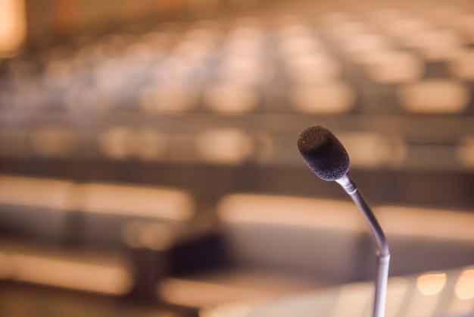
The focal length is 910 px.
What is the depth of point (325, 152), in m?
0.545
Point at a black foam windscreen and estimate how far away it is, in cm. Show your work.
Position in the image: (323, 153)
Edges: (304, 130), (342, 176)
Size in the image = √((342 − 304)² + (176 − 130)²) = 60 px
Actual size ≈ 3.6 cm
Depth = focal length × actual size / size in the image = 910 × 3.6 / 60 = 54.6 cm
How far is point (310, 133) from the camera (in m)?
0.552
